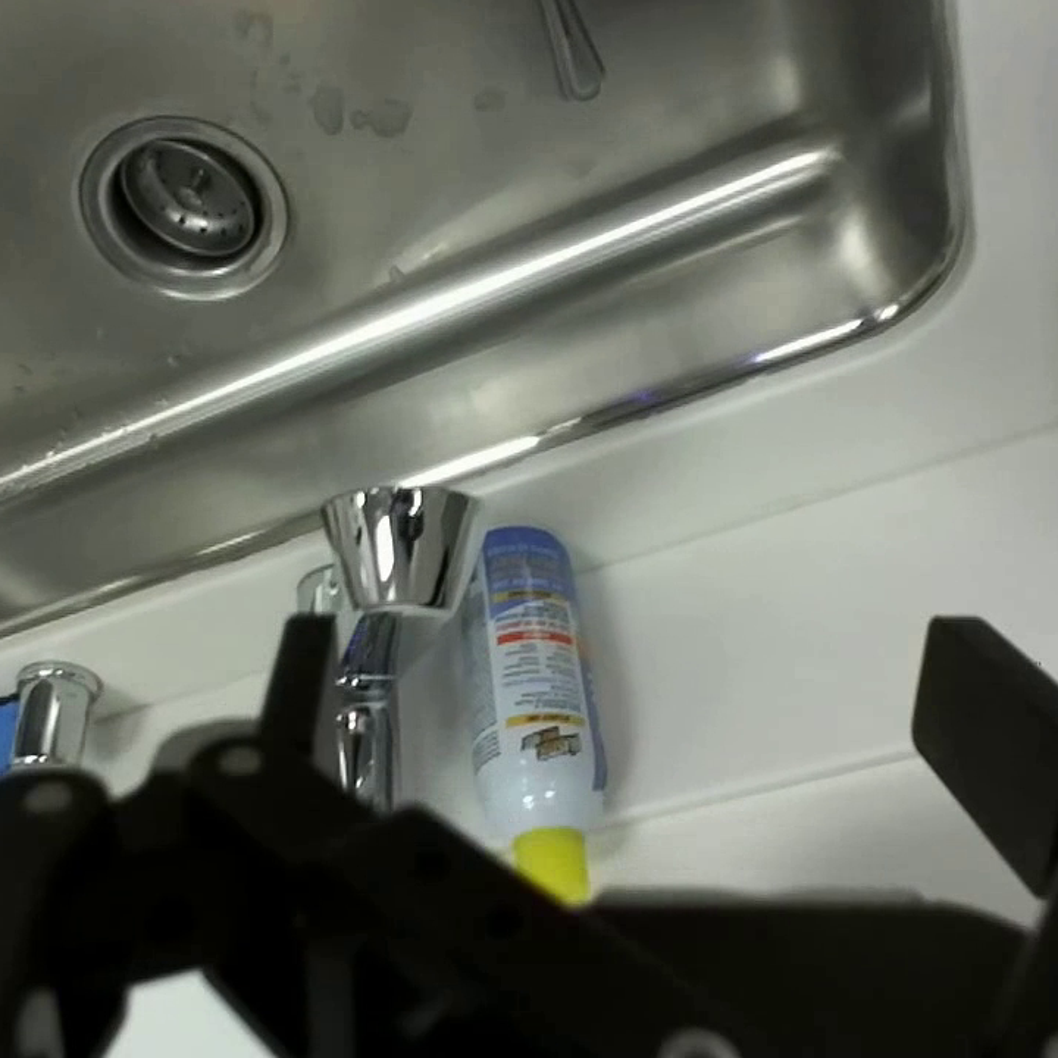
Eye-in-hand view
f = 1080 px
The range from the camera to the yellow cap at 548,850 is 51.4 cm.
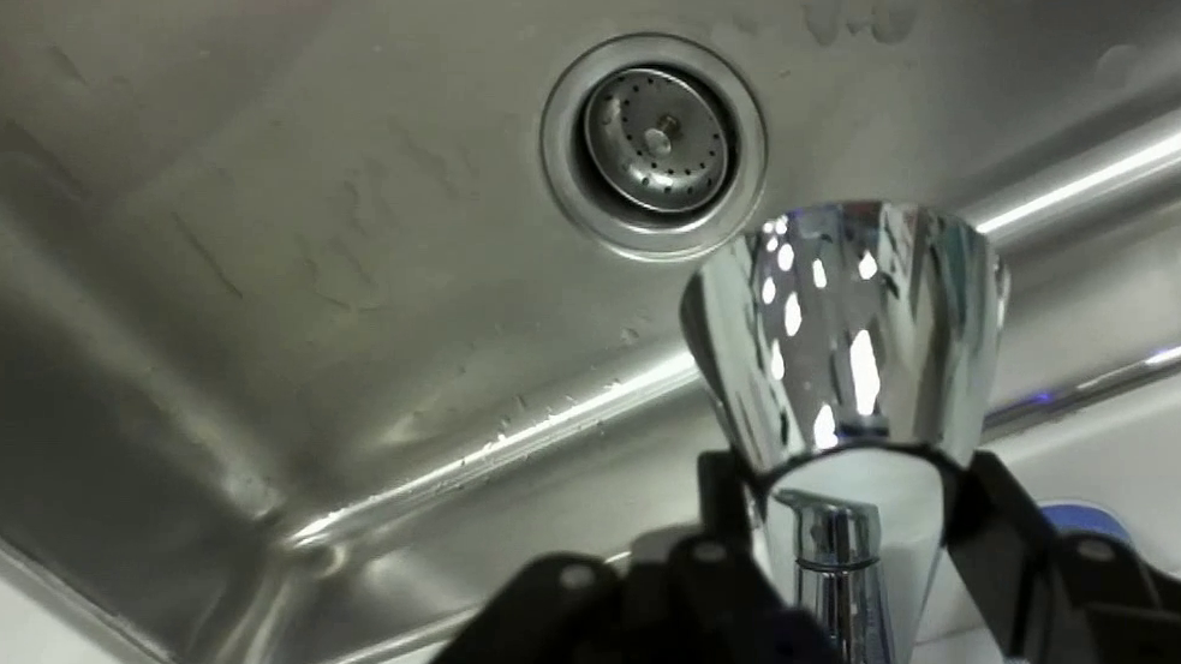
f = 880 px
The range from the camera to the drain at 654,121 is 44.1 cm.
